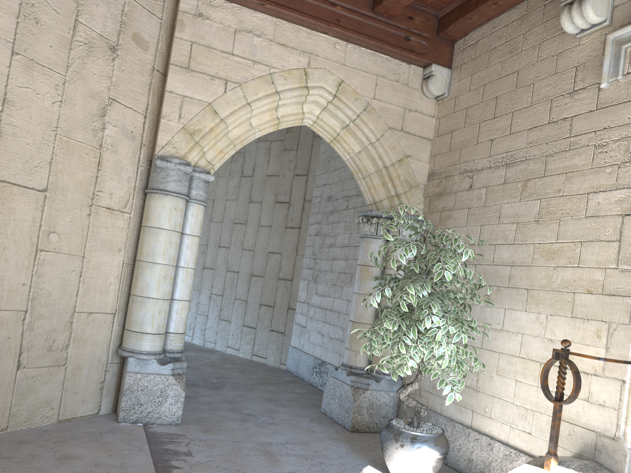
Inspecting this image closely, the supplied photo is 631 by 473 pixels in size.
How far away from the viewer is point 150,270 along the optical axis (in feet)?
11.8

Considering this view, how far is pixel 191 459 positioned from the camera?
3.04m

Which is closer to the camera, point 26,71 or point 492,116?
point 26,71

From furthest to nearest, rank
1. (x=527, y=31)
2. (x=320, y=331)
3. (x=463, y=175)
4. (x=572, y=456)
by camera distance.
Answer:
1. (x=320, y=331)
2. (x=463, y=175)
3. (x=527, y=31)
4. (x=572, y=456)

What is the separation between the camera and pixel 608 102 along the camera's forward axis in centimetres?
293

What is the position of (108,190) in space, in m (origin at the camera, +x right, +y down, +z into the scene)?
(-1.32, -0.46, 3.50)

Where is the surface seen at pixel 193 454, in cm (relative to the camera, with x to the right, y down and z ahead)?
(-70, 111, 313)

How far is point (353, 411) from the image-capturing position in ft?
13.6

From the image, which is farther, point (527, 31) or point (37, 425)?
point (527, 31)

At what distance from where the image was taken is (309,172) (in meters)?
6.89

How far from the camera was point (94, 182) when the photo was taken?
11.1 feet

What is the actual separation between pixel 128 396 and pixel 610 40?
3.53 m

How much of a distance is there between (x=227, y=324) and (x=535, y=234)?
499 cm

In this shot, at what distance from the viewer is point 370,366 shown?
3.14 m

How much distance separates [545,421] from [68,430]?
2.73 metres

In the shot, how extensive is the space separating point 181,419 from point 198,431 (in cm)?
29

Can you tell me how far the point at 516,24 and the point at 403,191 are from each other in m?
1.40

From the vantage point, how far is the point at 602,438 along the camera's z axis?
105 inches

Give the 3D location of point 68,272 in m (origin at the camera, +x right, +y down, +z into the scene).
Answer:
(-1.49, 0.06, 3.29)

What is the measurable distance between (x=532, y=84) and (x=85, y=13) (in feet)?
9.08

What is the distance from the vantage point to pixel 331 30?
4023 mm

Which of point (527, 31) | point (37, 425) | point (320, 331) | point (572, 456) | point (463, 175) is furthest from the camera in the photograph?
point (320, 331)
